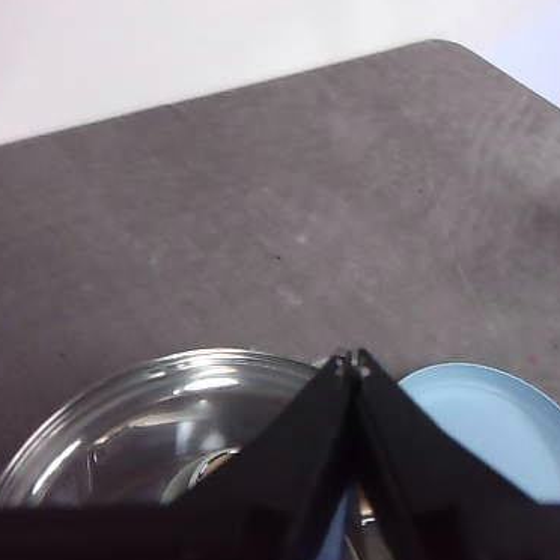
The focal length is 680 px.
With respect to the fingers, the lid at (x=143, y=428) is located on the left.
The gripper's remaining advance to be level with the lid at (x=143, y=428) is 8.9 inches.
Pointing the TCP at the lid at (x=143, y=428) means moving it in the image down.
